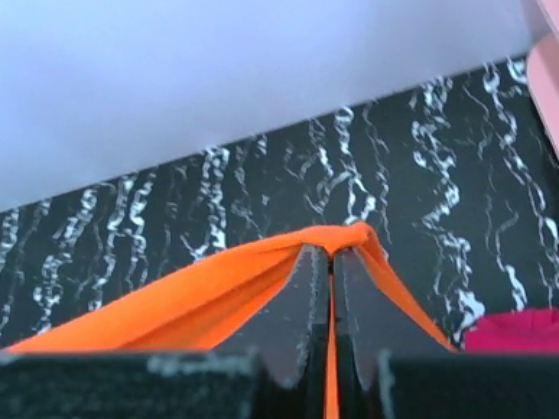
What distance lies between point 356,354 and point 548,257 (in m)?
0.59

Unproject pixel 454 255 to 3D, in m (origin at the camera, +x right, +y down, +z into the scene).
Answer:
(0.203, 0.053, 0.645)

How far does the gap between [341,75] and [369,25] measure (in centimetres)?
9.3

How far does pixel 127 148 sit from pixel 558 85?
2.097 ft

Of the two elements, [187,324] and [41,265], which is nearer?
[187,324]

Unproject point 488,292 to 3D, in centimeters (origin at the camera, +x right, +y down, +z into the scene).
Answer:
(22.9, 9.1, 60.5)

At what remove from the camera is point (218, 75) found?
2.602ft

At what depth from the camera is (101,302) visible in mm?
837

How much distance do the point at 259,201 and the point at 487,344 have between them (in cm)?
38.8

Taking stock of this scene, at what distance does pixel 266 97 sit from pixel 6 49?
1.126 ft

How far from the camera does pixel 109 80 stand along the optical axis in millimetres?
797

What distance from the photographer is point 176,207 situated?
87.9cm

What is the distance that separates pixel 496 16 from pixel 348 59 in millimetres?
204

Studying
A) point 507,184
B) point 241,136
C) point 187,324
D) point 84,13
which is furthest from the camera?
point 241,136

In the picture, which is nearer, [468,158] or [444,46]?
[468,158]

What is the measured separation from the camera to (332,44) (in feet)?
2.45

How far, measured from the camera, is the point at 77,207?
3.207ft

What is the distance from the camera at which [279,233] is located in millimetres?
770

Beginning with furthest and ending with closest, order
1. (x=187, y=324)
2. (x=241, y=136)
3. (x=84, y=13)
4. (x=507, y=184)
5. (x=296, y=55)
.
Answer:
(x=241, y=136), (x=296, y=55), (x=84, y=13), (x=507, y=184), (x=187, y=324)

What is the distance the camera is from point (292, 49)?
2.480 ft

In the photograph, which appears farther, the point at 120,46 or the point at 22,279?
the point at 22,279

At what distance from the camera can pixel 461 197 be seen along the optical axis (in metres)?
0.68

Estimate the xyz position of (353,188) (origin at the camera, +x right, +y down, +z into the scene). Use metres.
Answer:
(0.100, -0.029, 0.758)
